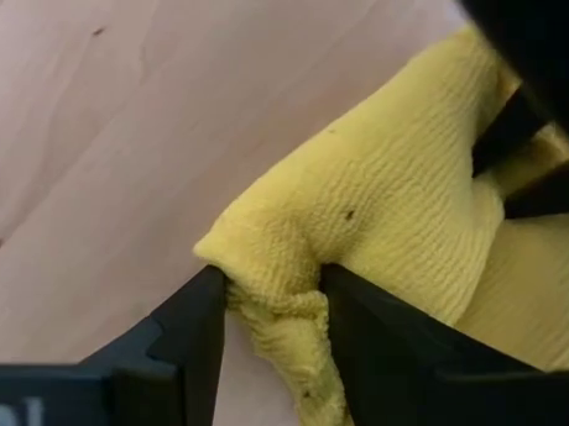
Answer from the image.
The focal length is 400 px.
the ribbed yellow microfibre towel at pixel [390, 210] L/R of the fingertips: Right
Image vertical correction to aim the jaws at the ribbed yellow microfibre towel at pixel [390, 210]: Up
